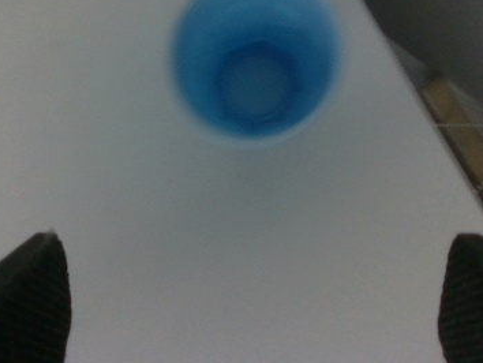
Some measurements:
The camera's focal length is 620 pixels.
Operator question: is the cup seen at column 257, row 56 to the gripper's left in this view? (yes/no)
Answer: No
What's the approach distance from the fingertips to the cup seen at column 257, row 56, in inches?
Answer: 8.2
